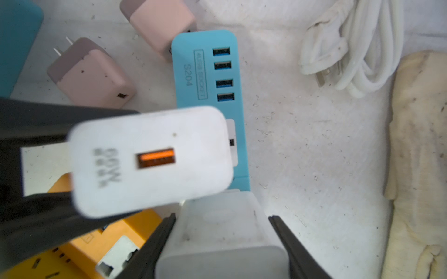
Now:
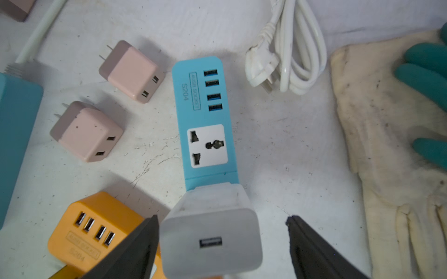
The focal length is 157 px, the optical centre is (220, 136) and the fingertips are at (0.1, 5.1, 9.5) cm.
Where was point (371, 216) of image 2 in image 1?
[395, 249]
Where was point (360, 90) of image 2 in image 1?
[424, 108]
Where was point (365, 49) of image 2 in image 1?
[444, 61]
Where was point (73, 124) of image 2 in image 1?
[78, 67]
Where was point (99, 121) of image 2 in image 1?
[110, 70]
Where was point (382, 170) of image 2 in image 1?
[423, 204]
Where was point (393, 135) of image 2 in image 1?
[444, 169]
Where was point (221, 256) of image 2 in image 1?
out of view
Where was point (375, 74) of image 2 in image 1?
[444, 95]
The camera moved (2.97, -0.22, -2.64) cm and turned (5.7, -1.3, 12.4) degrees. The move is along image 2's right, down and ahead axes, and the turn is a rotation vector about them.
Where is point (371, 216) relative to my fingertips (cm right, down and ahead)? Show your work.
Match in image 1: (395, 249)
Lens distortion: small
Corrected for the turn = (395, 249) rotated by (-5.7, 1.3, -12.4) degrees = (440, 232)
Disparity in x = 440 − 371 = 69 px
Pixels from centre = 440 − 220 = 220 px
Depth = (focal length × move right − pixels from centre × move ahead) / disparity = (157 × 2.97 − 220 × (-2.64)) / 69 = (466.29 − (-580.8)) / 69 = 1047.09 / 69 = 15.2 cm
Right of the camera ≈ 14.6 cm
Down from the camera ≈ 7.3 cm
Offset = (right, down, depth) − fingertips = (14.6, 7.3, 15.2) − (0.1, 5.1, 9.5) = (14.5, 2.2, 5.7) cm
Between the fingers? no
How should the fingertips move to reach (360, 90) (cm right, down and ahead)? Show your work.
Match in image 1: (424, 108)
Lens distortion: small
Corrected for the turn = (424, 108) rotated by (-5.7, 1.3, -12.4) degrees = (419, 80)
Disparity in x = 419 − 360 = 59 px
Pixels from centre = 419 − 220 = 199 px
Depth = (focal length × move right − pixels from centre × move ahead) / disparity = (157 × 2.97 − 199 × (-2.64)) / 59 = (466.29 − (-525.36)) / 59 = 991.65 / 59 = 16.8 cm
Right of the camera ≈ 15.0 cm
Down from the camera ≈ -4.7 cm
Offset = (right, down, depth) − fingertips = (15.0, -4.7, 16.8) − (0.1, 5.1, 9.5) = (14.9, -9.8, 7.3) cm
Between the fingers? no
